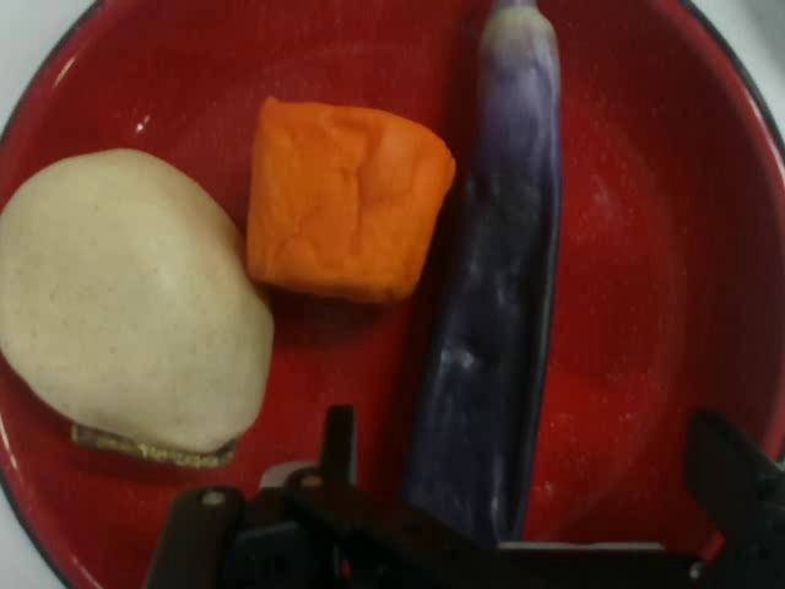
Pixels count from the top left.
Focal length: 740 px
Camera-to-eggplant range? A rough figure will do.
208 mm.
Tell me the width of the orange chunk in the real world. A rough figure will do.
52 mm.
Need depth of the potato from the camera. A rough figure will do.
196 mm.
